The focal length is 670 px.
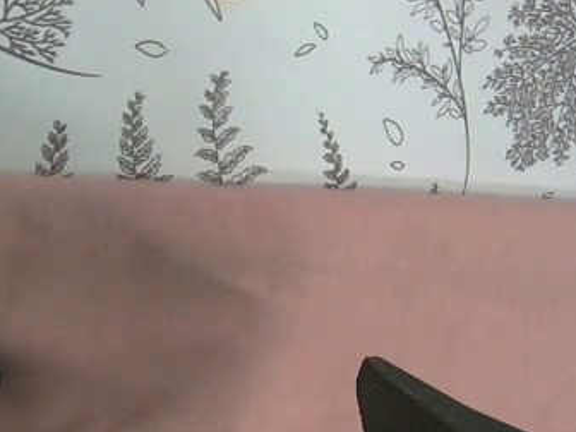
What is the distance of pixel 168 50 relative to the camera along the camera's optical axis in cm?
14.3

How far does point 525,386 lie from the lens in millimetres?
231

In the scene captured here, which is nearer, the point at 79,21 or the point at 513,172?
the point at 79,21

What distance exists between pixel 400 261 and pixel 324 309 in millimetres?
25

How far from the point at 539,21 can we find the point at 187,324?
119mm

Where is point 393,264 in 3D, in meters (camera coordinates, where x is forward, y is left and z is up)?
(0.190, -0.028, -0.014)

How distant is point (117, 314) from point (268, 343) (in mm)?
43

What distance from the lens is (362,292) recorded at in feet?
0.613

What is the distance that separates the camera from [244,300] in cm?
16.8

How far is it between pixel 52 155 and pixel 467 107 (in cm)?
10.8

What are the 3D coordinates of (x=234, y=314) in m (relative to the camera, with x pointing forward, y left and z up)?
(0.167, 0.014, -0.025)

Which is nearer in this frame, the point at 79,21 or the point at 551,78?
the point at 79,21

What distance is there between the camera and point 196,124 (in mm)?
151

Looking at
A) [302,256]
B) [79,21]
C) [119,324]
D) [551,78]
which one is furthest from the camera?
[551,78]

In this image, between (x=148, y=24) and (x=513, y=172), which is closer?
(x=148, y=24)

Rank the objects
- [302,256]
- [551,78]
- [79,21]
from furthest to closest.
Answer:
[551,78] > [302,256] > [79,21]

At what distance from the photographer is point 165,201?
0.495ft

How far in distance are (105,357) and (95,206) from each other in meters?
0.037

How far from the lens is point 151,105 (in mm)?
145

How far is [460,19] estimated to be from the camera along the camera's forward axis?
178 mm

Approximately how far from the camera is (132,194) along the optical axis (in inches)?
5.77

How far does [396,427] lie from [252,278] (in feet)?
0.183

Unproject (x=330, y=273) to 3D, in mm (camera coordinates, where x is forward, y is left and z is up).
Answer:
(180, -11, -15)
